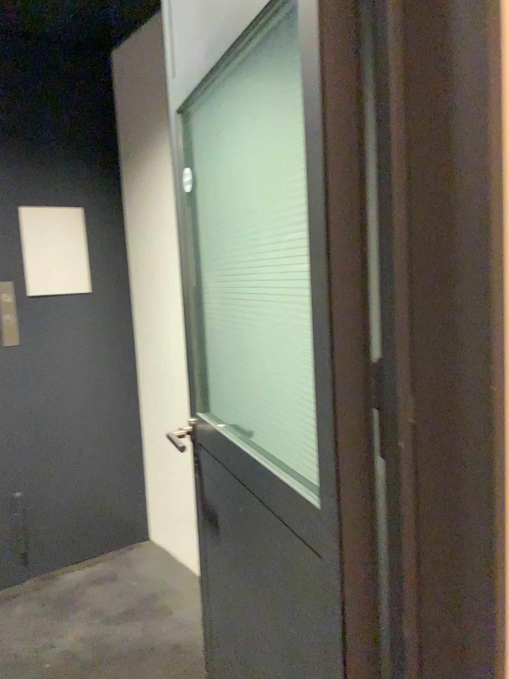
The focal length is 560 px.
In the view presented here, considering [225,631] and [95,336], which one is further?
[95,336]

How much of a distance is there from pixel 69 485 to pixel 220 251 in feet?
6.91

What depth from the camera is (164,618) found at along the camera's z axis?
2369 mm

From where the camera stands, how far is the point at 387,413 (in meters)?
0.78

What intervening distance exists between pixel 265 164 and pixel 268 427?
0.48 meters

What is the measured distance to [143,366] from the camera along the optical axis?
9.67ft

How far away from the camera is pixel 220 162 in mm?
1200

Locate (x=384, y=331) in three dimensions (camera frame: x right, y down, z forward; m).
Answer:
(0.17, -0.01, 0.77)

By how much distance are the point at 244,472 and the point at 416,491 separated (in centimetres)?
50

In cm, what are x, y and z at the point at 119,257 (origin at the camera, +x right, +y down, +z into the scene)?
(-72, -42, 296)

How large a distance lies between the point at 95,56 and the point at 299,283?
8.17ft

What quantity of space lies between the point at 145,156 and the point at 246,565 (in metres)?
1.90

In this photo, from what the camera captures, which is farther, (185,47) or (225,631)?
(225,631)

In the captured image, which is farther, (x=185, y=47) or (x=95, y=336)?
(x=95, y=336)

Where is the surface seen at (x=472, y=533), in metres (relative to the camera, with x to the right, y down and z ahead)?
(0.27, 0.24, 0.69)

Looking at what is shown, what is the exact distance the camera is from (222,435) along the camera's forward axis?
1.31 m

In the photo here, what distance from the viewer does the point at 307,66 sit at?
2.65ft

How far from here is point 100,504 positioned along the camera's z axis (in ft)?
9.86

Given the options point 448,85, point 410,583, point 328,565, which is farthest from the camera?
point 328,565

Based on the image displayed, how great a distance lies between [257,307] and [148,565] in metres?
2.21

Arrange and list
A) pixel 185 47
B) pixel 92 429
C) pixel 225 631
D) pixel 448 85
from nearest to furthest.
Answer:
pixel 448 85
pixel 185 47
pixel 225 631
pixel 92 429

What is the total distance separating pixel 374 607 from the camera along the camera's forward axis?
0.85 meters

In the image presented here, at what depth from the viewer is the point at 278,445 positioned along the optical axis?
1.05 meters
